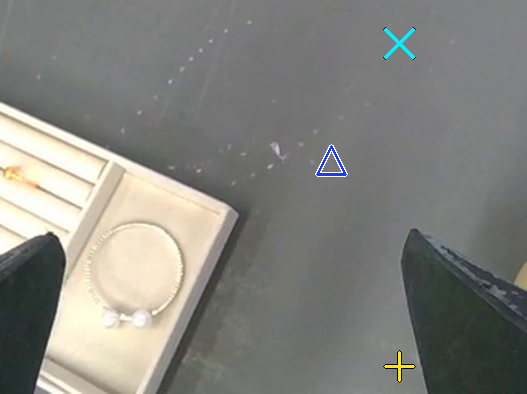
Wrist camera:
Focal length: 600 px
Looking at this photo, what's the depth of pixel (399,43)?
I'd say 36.6 cm.

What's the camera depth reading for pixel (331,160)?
That's 35.8 cm.

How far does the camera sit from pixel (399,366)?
It's 33.3 cm away.

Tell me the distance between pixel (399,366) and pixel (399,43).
Around 18.9 cm.

